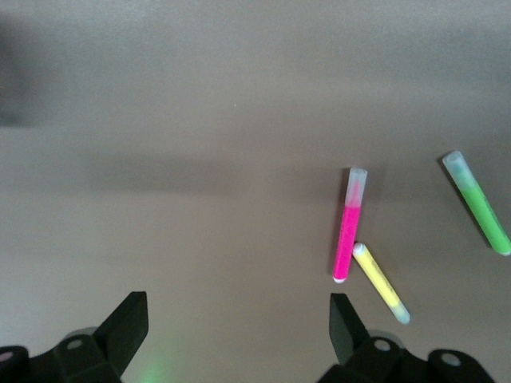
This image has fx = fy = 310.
Input: Could you estimate how far the pink marker seen at x=347, y=228 is from the camera? Tell me briefly.
Output: It's 302 millimetres away.
Input: How far left/right must the TCP travel to sit in line with the pink marker seen at x=347, y=228? Tell me briefly.
Output: 98 millimetres to the right, more or less.
Input: in the cam frame, jaws up or down toward the pink marker seen at x=347, y=228
Tell me briefly.
Output: Up, in its own frame.
